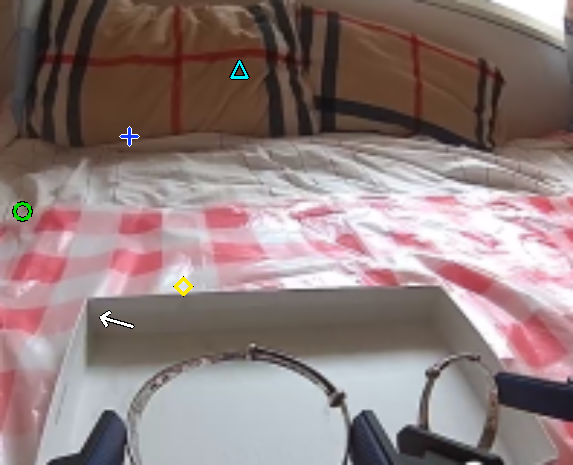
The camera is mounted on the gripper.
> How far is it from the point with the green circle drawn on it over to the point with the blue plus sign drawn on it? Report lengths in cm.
33.4
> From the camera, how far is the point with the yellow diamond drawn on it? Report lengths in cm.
38.7
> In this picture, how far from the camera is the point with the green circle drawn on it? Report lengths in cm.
54.4
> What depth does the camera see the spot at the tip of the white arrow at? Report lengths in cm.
28.7
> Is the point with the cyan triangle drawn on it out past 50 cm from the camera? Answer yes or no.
Yes.
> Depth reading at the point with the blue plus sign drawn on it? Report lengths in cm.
82.6
